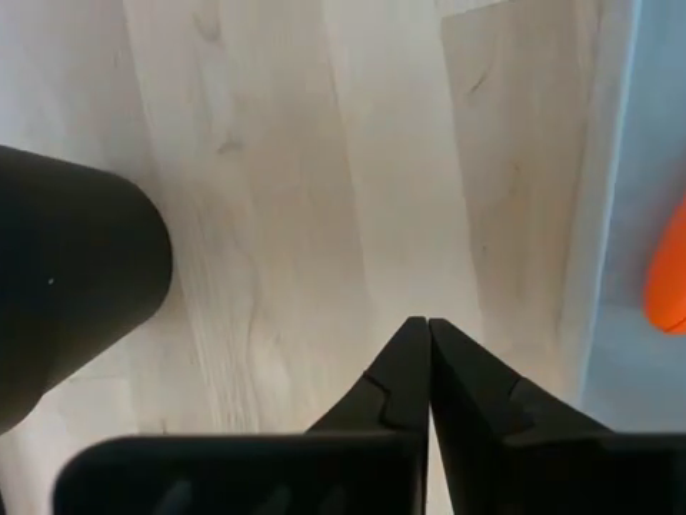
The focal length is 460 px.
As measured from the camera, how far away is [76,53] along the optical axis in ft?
0.767

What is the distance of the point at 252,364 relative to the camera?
22.9 centimetres

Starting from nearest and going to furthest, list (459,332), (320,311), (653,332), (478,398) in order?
(478,398), (459,332), (653,332), (320,311)

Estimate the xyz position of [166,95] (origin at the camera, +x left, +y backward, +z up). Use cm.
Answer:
(8.0, -22.1, 7.4)

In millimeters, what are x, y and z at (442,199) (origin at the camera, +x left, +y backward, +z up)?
(-41, -186, 24)

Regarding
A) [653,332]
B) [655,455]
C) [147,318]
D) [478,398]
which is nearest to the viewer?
[655,455]

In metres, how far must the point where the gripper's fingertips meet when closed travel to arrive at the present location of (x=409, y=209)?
0.093

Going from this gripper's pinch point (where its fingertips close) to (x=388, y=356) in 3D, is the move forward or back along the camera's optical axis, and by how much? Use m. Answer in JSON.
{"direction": "back", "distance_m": 0.024}

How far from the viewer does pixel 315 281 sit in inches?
8.30

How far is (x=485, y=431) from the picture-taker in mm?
62

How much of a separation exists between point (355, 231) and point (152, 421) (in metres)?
0.155

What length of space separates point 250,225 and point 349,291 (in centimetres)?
5.5

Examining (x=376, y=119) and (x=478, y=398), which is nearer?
(x=478, y=398)

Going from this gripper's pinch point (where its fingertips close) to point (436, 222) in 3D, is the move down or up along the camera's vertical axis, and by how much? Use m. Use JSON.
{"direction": "up", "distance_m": 0.035}

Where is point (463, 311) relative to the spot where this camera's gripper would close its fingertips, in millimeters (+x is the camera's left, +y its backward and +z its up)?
(-30, -82, -2)

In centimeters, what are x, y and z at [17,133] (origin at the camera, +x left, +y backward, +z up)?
(16.5, -25.3, 6.3)

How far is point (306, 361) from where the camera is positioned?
8.61 inches

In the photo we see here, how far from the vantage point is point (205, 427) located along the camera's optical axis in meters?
0.244

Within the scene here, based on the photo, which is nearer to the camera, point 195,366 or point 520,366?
point 520,366

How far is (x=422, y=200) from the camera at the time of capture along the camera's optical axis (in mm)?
189

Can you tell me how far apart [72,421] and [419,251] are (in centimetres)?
22.2

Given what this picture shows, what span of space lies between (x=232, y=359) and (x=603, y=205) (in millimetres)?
180

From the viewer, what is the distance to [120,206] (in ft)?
0.644

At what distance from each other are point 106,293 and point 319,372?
94 mm

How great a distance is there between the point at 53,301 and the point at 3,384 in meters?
0.027

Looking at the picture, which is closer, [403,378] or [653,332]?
[403,378]

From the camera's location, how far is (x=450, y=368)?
80 millimetres
